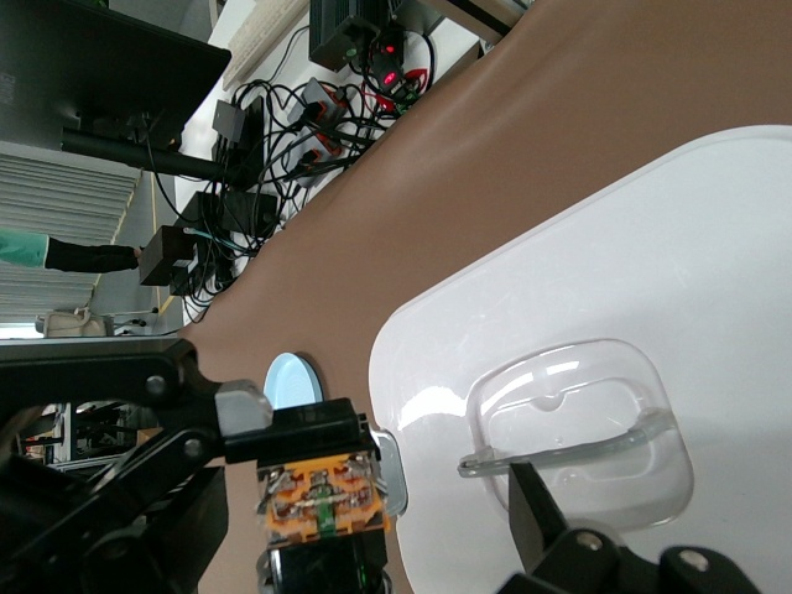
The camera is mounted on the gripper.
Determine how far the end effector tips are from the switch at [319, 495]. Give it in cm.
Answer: I'd put it at 5.7cm.
